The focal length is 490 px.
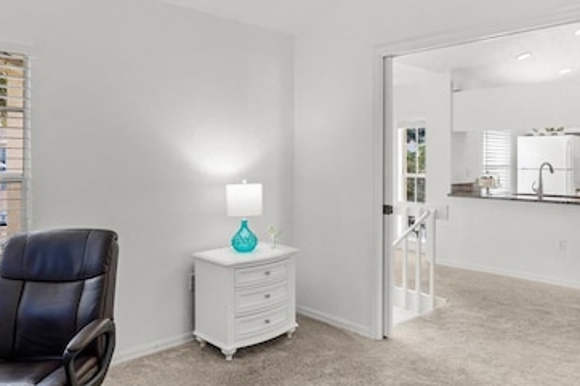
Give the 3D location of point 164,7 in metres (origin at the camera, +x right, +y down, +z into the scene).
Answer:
(-0.89, -1.32, 3.39)

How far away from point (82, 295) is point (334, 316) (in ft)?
7.54

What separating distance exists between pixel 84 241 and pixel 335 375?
1.74 m

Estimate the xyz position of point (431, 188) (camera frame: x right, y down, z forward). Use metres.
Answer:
(1.94, -0.08, 6.64)

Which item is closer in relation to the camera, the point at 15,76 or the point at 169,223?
the point at 15,76

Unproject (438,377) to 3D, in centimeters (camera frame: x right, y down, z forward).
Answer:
(91, 112, 305)

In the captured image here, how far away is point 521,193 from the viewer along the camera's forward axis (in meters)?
6.98

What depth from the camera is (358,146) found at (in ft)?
12.3

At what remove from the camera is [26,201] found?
2917 millimetres

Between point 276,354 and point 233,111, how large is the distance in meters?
1.83

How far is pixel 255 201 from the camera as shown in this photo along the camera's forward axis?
355 centimetres

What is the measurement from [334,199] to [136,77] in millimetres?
1758

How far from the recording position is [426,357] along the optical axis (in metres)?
3.34

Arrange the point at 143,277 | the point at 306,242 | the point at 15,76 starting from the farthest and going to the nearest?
the point at 306,242 → the point at 143,277 → the point at 15,76

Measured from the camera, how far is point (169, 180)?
351cm

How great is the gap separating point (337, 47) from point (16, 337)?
9.56 feet

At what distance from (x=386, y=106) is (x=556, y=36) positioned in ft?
10.5

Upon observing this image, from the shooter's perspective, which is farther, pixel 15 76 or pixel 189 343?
pixel 189 343

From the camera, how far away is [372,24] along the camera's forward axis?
358 cm

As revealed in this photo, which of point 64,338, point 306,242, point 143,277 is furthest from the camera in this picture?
point 306,242

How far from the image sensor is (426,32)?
129 inches

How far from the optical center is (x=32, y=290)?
221 cm
